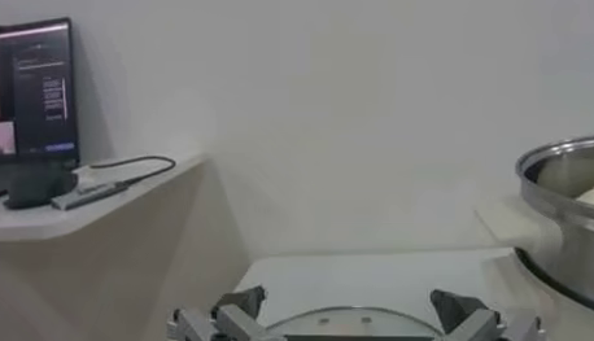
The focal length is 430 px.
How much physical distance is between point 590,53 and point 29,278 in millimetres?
1114

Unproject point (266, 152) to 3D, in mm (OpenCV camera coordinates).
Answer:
(-51, -30, 740)

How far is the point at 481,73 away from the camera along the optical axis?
63.4 cm

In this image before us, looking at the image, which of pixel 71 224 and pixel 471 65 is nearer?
pixel 71 224

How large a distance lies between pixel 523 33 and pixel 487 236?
1.052 feet

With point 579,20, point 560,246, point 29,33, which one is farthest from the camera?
point 29,33

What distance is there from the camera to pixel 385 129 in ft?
2.245

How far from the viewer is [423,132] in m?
0.672

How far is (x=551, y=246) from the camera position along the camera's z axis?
0.930 feet

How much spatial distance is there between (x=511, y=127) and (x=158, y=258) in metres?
0.672

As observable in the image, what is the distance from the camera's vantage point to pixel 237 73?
724 millimetres

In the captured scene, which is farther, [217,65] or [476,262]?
[217,65]

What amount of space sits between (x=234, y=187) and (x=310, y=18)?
1.019ft

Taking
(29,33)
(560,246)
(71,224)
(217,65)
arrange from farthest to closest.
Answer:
(29,33) → (217,65) → (71,224) → (560,246)

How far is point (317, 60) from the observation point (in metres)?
0.689

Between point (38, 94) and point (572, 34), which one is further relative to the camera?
point (38, 94)

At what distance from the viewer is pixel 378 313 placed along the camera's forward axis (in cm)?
54.6

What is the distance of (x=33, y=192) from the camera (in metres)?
0.528

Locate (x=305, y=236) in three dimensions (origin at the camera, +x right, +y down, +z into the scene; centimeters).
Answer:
(1.6, 11.8, 75.5)

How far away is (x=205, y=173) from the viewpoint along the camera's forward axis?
0.774 m

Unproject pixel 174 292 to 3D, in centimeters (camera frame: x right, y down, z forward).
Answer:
(-23.9, 23.9, 84.7)

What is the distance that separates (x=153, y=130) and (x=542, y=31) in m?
0.651

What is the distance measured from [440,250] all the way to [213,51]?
50.4 cm
